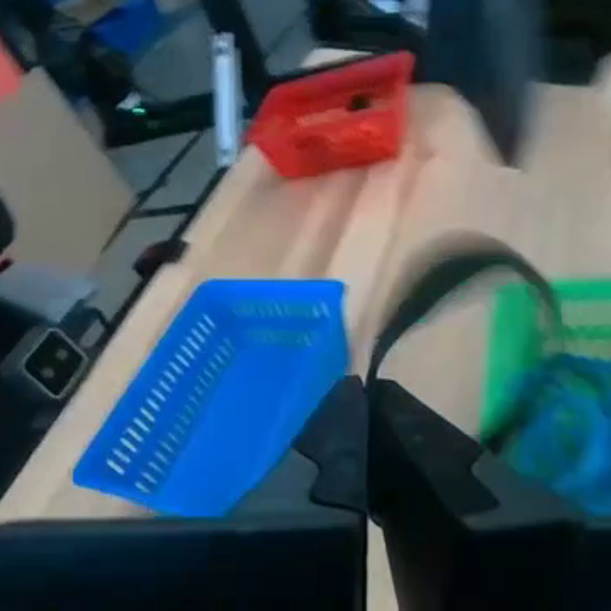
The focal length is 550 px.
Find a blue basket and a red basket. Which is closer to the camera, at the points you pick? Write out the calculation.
Blue basket: at (243, 367), depth ~ 38.2 cm
Red basket: at (326, 128), depth ~ 50.5 cm
Compare the depths: 38.2 < 50.5
Closer to the camera: blue basket
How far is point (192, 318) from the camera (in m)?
0.362
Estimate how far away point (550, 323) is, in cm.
28.1
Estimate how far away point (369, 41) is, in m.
0.616
